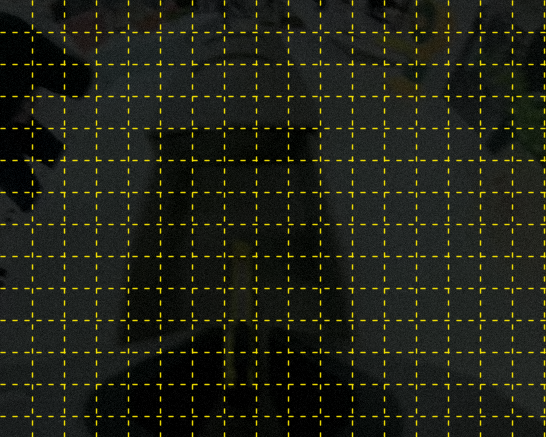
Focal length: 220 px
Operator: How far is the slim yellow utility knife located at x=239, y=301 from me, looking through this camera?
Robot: Estimated at 127 millimeters.
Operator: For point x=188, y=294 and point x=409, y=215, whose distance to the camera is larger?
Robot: I'd go with point x=409, y=215.
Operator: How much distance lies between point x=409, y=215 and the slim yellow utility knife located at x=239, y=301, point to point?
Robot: About 161 millimeters apart.
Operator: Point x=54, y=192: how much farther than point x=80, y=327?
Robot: Point x=54, y=192 sits 64 millimeters further back.
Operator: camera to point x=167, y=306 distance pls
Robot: 126 millimeters, roughly.
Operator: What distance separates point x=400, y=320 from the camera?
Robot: About 138 millimeters from the camera.
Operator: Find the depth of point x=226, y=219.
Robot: Roughly 164 millimeters from the viewpoint.
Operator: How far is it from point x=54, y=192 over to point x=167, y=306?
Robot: Somewhere around 206 millimeters.
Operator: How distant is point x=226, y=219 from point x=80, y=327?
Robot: approx 138 millimeters
